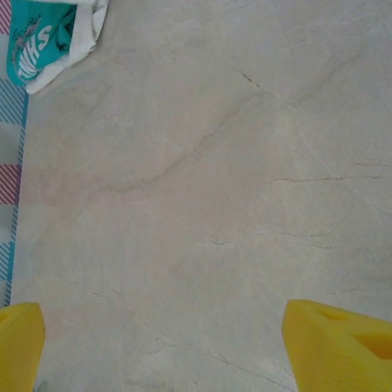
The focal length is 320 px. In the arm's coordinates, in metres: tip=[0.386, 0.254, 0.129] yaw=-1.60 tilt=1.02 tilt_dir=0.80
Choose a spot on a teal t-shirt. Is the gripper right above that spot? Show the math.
Teal t-shirt: at (37, 43)
Spot straight below the gripper: (333, 284)
Gap right in the picture ≈ -0.325 m
Gap up in the picture ≈ 0.289 m
Picture right, in the arm's axes = (cos(yaw), sin(yaw)) = (cos(-1.60), sin(-1.60)) = (-0.029, -1.000)
Picture up, in the arm's axes = (-sin(yaw), cos(yaw)) = (1.000, -0.029)
Move = gap right × picture right + gap up × picture up = -0.325 × (-0.029, -1.000) + 0.289 × (1.000, -0.029) = (0.298, 0.317) m
Goal = tip + move = (0.386, 0.254) + (0.298, 0.317) = (0.684, 0.571) m
Length of the move = √(0.298² + 0.317²) = 0.435 m
Lined up (within 0.02 m)? 0.435 ≥ 0.02, so no
